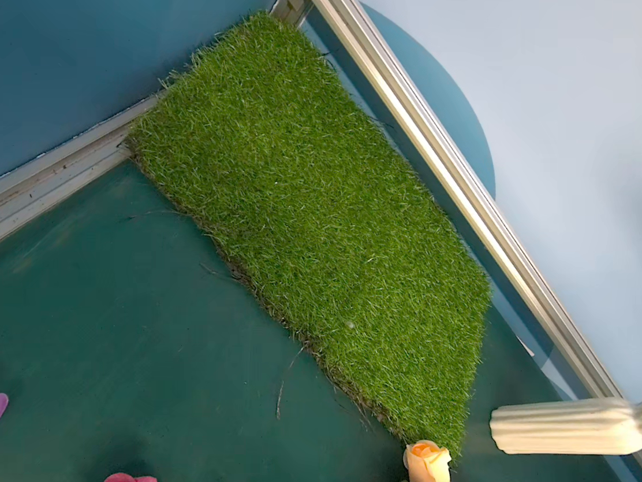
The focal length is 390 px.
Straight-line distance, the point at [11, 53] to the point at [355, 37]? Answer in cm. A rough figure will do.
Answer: 36 centimeters
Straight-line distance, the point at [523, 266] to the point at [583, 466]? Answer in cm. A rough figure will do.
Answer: 34 centimeters
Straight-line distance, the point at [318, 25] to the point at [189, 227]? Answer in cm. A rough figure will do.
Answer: 32 centimeters
